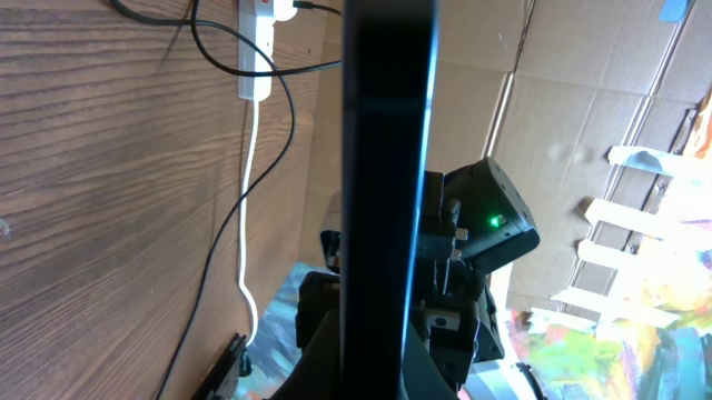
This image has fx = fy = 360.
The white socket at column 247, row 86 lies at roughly 0.463 metres from the camera.
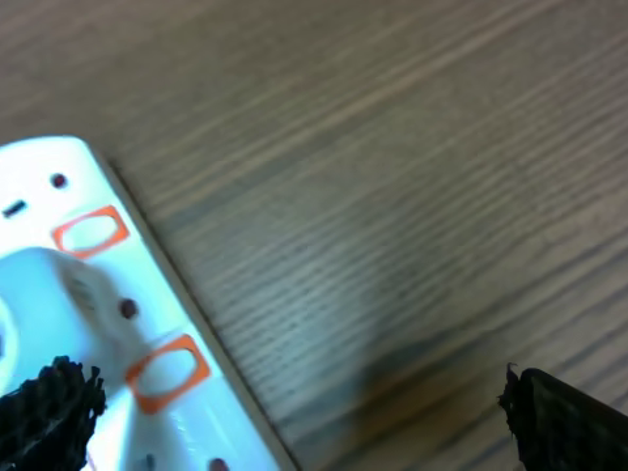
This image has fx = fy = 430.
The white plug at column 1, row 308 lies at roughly 0.099 metres from the camera.
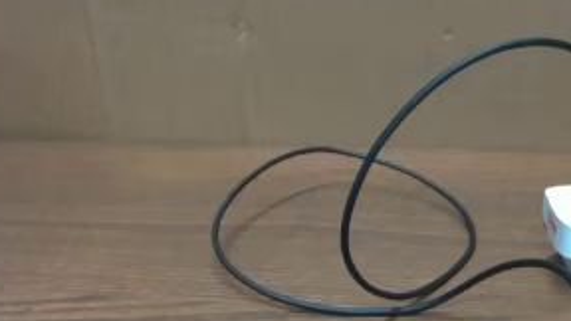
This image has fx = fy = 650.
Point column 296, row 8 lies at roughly 0.594 metres from the camera.
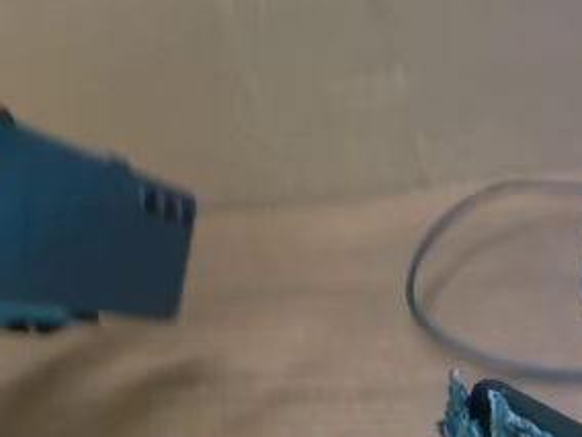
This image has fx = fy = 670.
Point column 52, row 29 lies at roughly 0.719 metres from the camera.
